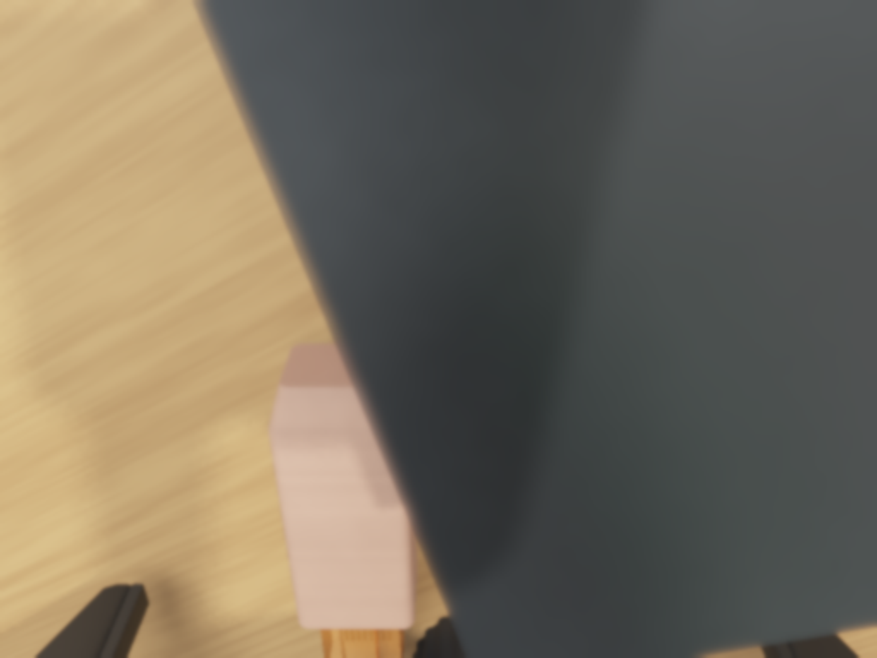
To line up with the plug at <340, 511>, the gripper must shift left.
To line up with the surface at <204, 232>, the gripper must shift left.
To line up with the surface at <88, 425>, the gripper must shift left.
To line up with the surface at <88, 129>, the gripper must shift left.
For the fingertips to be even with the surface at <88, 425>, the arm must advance 0.8 cm.
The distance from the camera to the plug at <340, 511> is 9.3 cm.
